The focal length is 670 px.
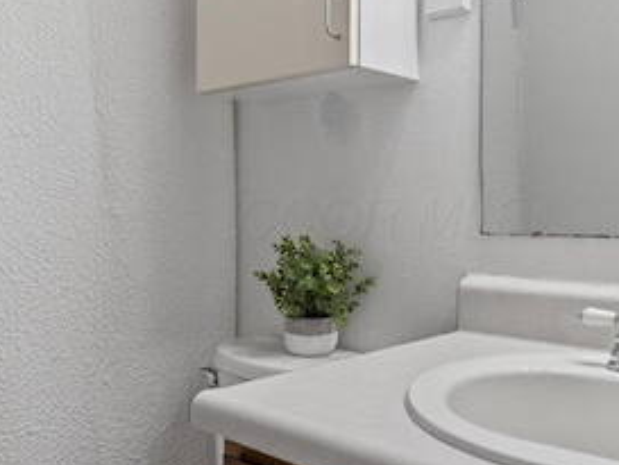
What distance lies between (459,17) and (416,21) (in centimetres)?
9

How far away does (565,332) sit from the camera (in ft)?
3.30

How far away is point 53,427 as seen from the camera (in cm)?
137

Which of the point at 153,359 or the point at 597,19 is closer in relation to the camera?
the point at 597,19

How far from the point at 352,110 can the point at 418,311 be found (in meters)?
0.43

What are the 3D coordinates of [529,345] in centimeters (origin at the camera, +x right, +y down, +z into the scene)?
(34, 17, 101)

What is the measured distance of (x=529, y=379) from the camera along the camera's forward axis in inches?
34.0

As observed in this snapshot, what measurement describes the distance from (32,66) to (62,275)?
40cm

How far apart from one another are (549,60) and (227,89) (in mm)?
621

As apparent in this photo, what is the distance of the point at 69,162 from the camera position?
4.50 feet

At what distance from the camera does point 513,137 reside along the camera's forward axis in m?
1.12

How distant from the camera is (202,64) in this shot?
1.38 metres

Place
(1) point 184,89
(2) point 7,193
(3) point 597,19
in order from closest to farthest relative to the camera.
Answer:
(3) point 597,19 → (2) point 7,193 → (1) point 184,89

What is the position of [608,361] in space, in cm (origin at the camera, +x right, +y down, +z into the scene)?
(40, 17, 85)

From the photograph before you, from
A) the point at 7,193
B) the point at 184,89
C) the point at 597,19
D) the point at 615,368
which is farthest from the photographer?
the point at 184,89

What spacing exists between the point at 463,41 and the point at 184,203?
0.72 m

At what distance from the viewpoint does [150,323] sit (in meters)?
1.50

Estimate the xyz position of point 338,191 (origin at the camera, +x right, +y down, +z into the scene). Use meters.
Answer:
(0.07, -0.09, 1.39)

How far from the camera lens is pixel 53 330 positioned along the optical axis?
1.36 m

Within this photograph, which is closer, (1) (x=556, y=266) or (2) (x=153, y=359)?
(1) (x=556, y=266)

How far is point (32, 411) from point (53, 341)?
0.43 ft

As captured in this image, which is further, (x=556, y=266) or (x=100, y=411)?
(x=100, y=411)

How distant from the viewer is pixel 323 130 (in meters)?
1.43
